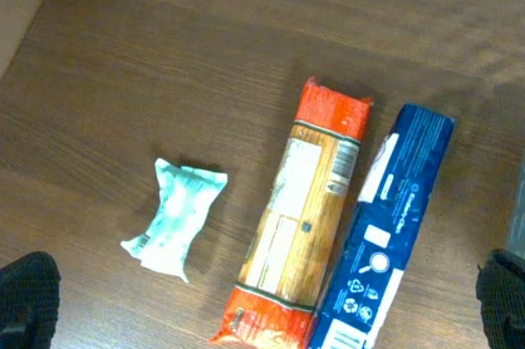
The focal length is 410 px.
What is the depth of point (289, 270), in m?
0.412
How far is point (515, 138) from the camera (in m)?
0.460
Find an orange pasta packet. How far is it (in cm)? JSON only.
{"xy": [276, 290], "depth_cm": 40.6}
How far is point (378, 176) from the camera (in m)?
0.395
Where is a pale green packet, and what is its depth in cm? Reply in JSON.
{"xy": [190, 186], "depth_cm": 45.0}
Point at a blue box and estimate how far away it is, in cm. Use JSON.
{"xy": [400, 181], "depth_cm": 39.0}
